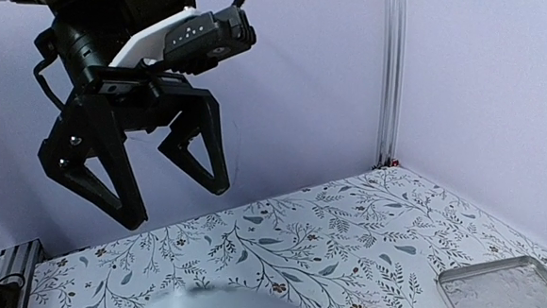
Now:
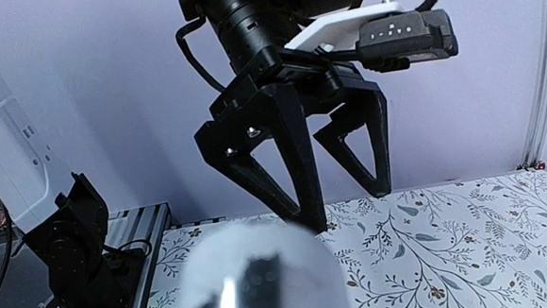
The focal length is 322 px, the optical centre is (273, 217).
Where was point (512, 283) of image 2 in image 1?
[356, 269]
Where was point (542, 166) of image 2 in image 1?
[396, 163]
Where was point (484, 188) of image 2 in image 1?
[331, 190]
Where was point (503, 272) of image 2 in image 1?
[346, 261]
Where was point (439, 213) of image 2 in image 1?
[284, 218]
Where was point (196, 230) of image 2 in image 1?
[63, 260]
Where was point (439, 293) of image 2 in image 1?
[280, 287]
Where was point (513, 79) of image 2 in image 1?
[356, 88]
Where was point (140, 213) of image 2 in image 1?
[16, 250]
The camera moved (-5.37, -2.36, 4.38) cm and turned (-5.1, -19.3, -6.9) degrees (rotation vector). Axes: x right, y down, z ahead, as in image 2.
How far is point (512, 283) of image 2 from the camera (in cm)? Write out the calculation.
Match in image 1: (356, 269)
Lens distortion: too large to triangulate
Depth ≈ 28.6 cm
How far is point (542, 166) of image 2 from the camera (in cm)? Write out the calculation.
Match in image 1: (396, 163)
Lens distortion: too large to triangulate
Depth ≈ 49.4 cm
